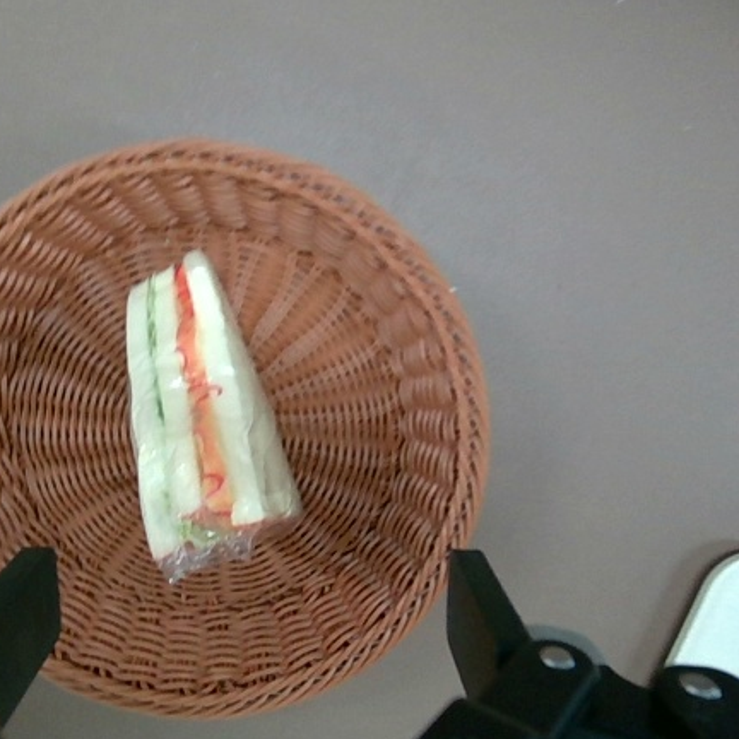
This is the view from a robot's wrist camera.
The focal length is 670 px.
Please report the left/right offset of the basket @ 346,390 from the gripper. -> right 1.4 inches
